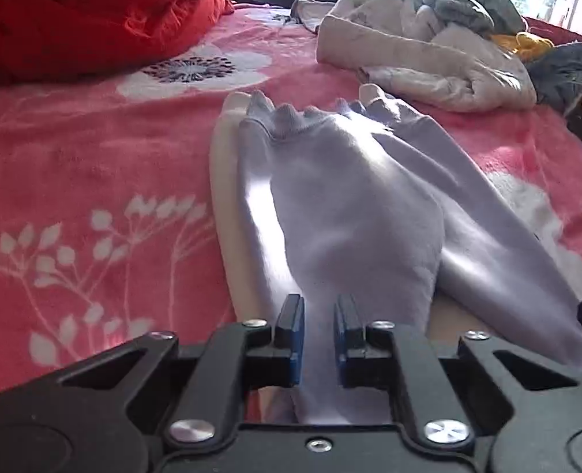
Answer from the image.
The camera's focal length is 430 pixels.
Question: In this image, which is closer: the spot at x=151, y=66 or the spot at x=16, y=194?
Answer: the spot at x=16, y=194

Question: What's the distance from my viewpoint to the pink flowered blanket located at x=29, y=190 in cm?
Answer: 26.2 cm

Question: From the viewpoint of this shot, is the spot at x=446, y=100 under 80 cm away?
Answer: yes

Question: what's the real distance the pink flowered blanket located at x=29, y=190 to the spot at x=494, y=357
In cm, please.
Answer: 29.6 cm

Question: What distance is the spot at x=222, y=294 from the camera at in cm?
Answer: 22.1 cm

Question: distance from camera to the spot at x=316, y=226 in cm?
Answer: 23.4 cm

